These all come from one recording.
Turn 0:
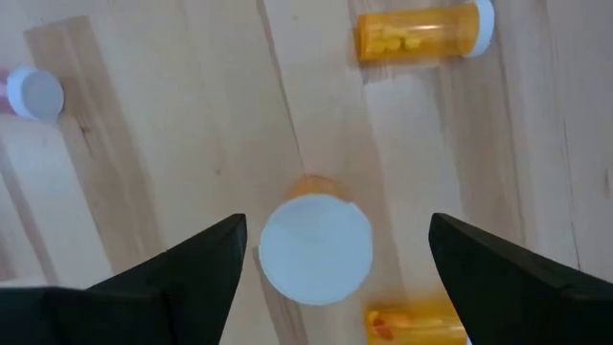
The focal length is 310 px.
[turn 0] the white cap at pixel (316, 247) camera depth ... 5 inches
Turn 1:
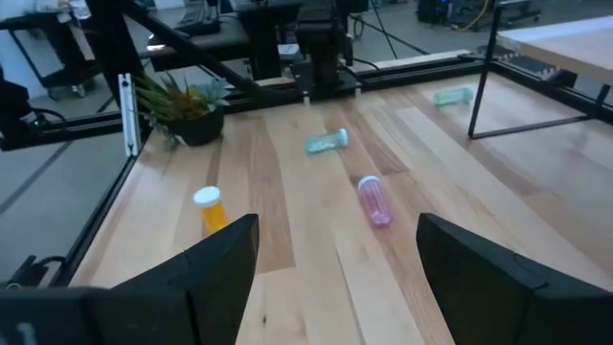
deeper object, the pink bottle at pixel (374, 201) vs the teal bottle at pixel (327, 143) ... the teal bottle
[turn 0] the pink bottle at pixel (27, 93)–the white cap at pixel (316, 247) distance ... 6 inches
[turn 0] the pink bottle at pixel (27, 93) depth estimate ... 6 inches
